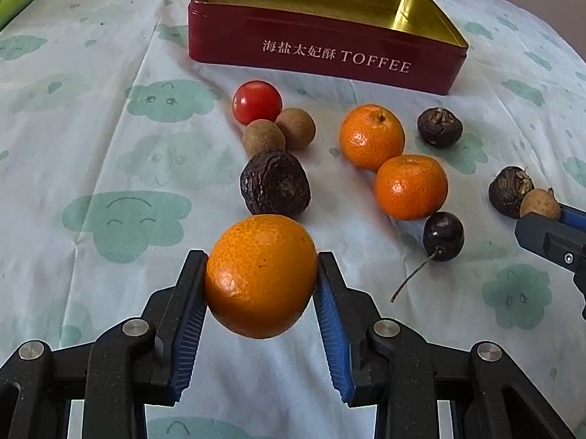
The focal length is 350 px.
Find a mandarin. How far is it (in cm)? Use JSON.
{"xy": [261, 274], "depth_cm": 9.9}
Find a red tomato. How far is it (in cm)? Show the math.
Pixel: (256, 101)
Opposite edges: (232, 106), (281, 97)
Span in pixels = √((281 − 232)² + (106 − 97)²) = 50 px
Actual span ≈ 3.1 cm
Depth = focal length × actual span / span in pixels = 350 × 3.1 / 50 = 21.7 cm
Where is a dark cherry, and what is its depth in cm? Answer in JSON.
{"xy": [443, 237], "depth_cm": 16.7}
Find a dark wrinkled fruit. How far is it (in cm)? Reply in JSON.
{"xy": [275, 182], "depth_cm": 17.1}
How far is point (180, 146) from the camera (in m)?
0.211
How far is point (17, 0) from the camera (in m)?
0.302
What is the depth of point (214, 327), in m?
0.146
